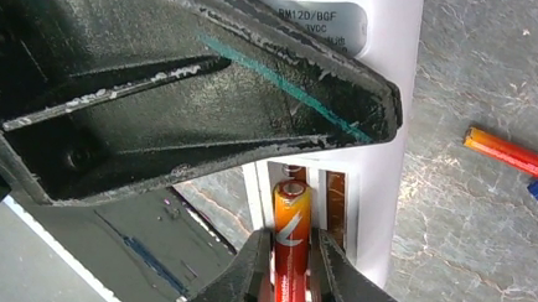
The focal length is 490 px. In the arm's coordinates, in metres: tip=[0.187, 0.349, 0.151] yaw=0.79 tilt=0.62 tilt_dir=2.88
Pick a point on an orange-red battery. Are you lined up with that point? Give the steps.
Orange-red battery: at (290, 240)
Where the gripper would land, going straight down: (288, 237)
Offset right in the picture ≈ 0.005 m
Offset up in the picture ≈ 0.005 m
Picture right, in the arm's axes = (cos(yaw), sin(yaw)) = (cos(0.79), sin(0.79)) = (0.704, 0.710)
Picture up, in the arm's axes = (-sin(yaw), cos(yaw)) = (-0.710, 0.704)
Move = offset right × picture right + offset up × picture up = 0.005 × (0.704, 0.710) + 0.005 × (-0.710, 0.704) = (0.000, 0.007) m
Goal = tip + move = (0.187, 0.349) + (0.000, 0.007) = (0.187, 0.356) m
Distance to move = √(0.000² + 0.007²) = 0.007 m
Lined up (within 0.02 m)? 0.007 < 0.02, so yes
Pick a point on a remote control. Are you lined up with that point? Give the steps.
Remote control: at (397, 66)
Where the gripper would land, going straight down: (288, 237)
Offset right in the picture ≈ 0.033 m
Offset up in the picture ≈ 0.056 m
Picture right, in the arm's axes = (cos(yaw), sin(yaw)) = (cos(0.79), sin(0.79)) = (0.704, 0.710)
Picture up, in the arm's axes = (-sin(yaw), cos(yaw)) = (-0.710, 0.704)
Move = offset right × picture right + offset up × picture up = 0.033 × (0.704, 0.710) + 0.056 × (-0.710, 0.704) = (-0.017, 0.063) m
Goal = tip + move = (0.187, 0.349) + (-0.017, 0.063) = (0.170, 0.412) m
Distance to move = √((-0.017)² + 0.063²) = 0.065 m
Lined up (within 0.02 m)? 0.065 ≥ 0.02, so no
